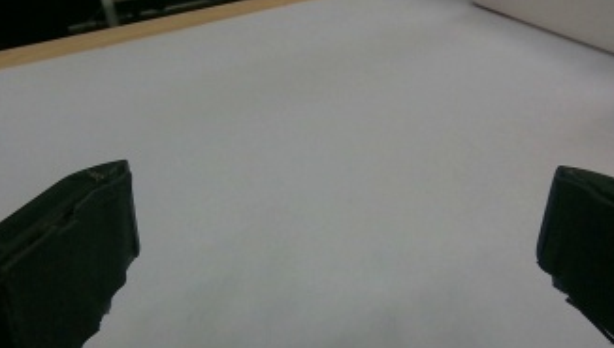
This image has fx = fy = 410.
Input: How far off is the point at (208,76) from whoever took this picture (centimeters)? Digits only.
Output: 32.9
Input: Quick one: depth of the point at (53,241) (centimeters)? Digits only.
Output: 6.3
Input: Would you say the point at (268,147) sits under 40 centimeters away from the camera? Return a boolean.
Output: true
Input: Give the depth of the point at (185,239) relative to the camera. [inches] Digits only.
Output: 8.0
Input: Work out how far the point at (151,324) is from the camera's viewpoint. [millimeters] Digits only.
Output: 171
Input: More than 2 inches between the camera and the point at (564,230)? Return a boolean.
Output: true
